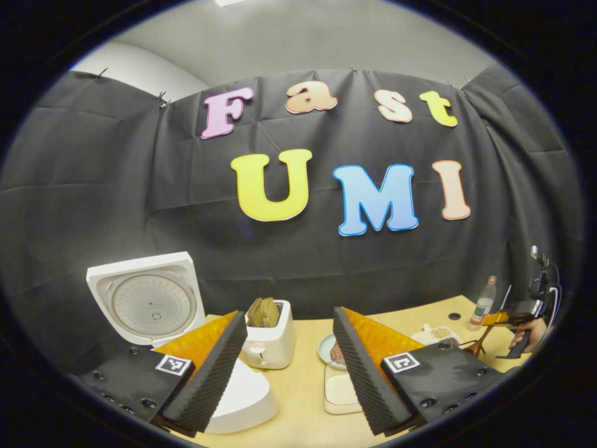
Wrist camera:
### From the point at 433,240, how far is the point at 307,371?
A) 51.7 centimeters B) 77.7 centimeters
B) 77.7 centimeters

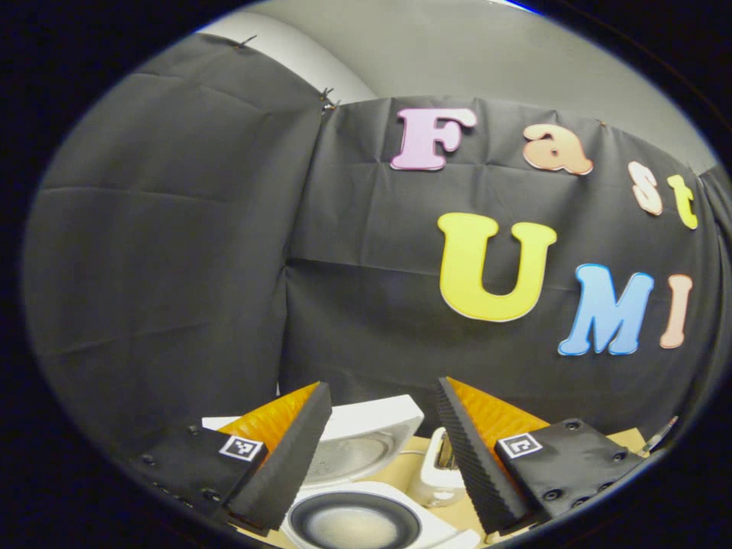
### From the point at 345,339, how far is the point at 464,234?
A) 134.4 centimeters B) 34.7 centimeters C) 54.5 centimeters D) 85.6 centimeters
C) 54.5 centimeters

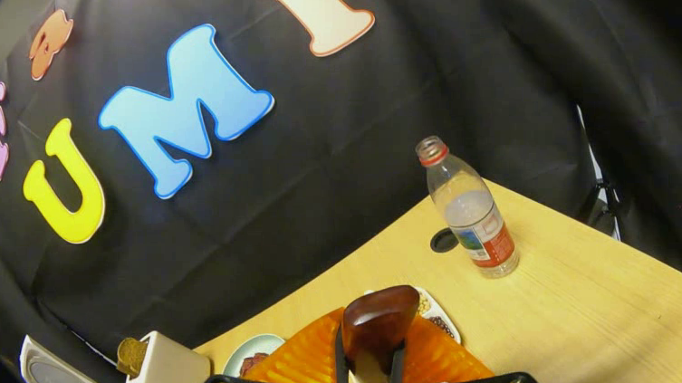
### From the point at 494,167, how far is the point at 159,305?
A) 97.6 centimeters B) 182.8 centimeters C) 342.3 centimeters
A) 97.6 centimeters

